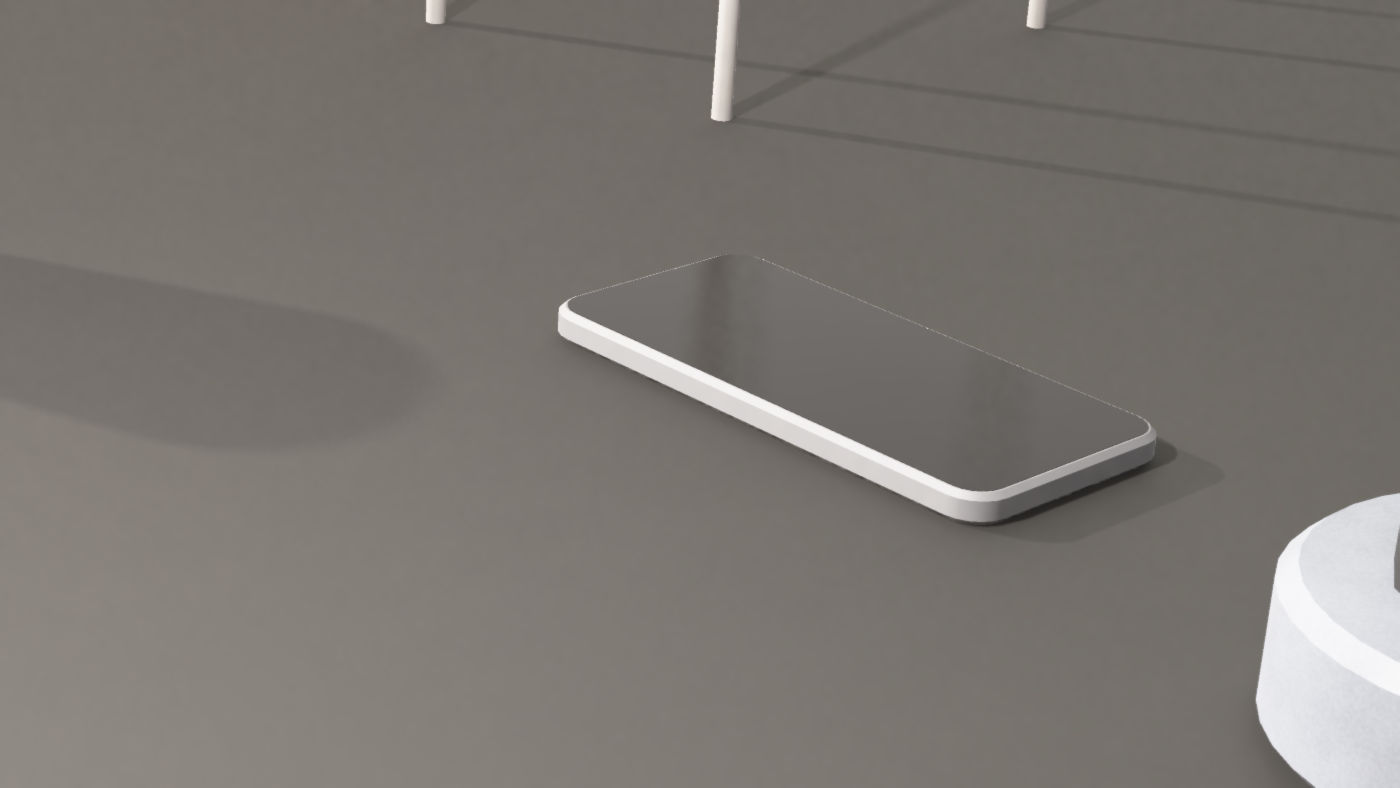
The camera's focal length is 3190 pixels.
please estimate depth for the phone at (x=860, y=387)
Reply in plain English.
It's about 75.8 cm away.

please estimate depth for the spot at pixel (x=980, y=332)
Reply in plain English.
It's about 81.8 cm away.

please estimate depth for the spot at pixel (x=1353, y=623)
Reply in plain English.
It's about 59.9 cm away.

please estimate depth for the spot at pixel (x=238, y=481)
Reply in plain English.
It's about 70.6 cm away.

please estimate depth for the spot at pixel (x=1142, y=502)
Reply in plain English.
It's about 72.8 cm away.

